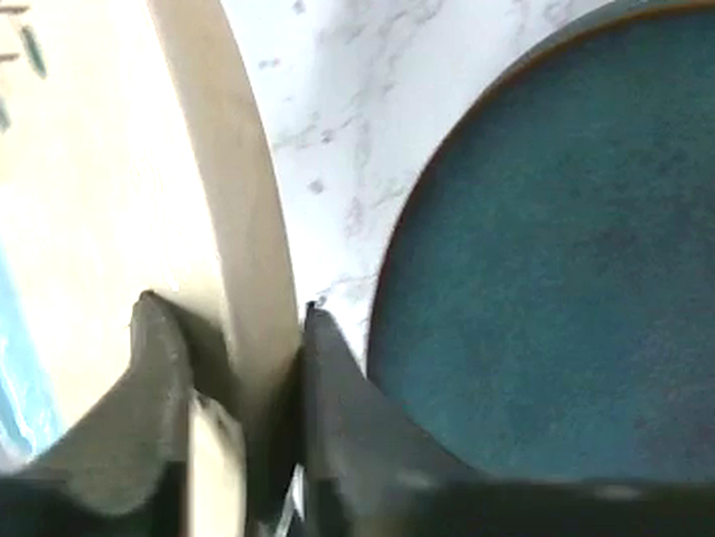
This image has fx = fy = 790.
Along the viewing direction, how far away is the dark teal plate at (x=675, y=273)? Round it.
About 24 cm.
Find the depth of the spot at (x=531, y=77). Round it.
About 25 cm.
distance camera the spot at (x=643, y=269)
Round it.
About 24 cm.
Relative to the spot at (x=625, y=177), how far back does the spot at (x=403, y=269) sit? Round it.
About 5 cm.
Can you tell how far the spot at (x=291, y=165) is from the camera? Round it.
About 41 cm.
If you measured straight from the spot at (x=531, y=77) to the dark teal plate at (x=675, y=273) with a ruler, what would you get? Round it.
About 7 cm.
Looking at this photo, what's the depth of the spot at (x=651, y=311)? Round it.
About 24 cm.
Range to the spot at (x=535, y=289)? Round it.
About 27 cm.
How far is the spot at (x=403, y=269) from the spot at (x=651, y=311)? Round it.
About 9 cm.
